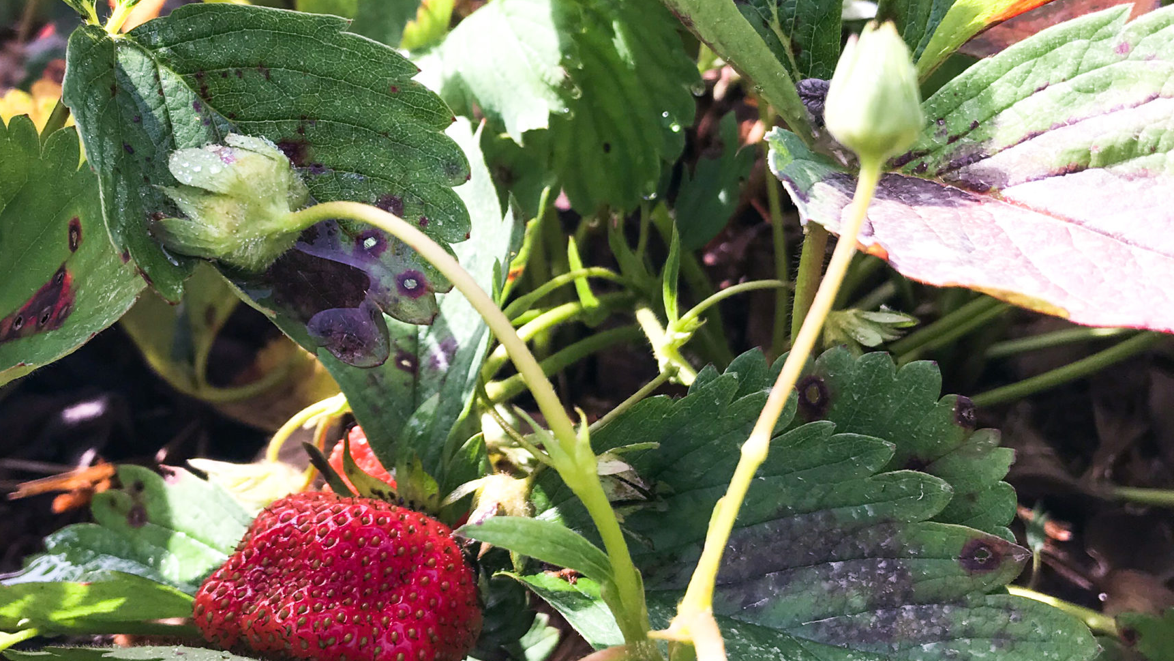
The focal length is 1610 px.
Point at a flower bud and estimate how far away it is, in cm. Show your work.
Location: (233, 202)
Endpoints: (157, 220), (303, 185)
Span in pixels = √((303 − 157)² + (220 − 185)²) = 150 px
Actual span ≈ 1.4 cm
Depth = focal length × actual span ÷ span in pixels = 1610 × 1.4 ÷ 150 = 15.0 cm
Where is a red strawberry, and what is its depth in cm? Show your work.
Location: (346, 592)
Endpoints: (209, 578), (478, 608)
Span in pixels = √((478 − 209)² + (608 − 578)²) = 271 px
Actual span ≈ 2.7 cm
Depth = focal length × actual span ÷ span in pixels = 1610 × 2.7 ÷ 271 = 16.0 cm
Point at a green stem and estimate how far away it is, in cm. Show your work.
Location: (775, 404)
Endpoints: (678, 635), (875, 162)
Span in pixels = √((875 − 678)² + (635 − 162)²) = 512 px
Actual span ≈ 4.1 cm
Depth = focal length × actual span ÷ span in pixels = 1610 × 4.1 ÷ 512 = 12.9 cm
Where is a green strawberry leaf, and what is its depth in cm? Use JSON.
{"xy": [846, 586], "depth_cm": 15.5}
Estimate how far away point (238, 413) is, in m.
0.231
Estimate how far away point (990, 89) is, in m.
0.160
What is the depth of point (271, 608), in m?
0.161
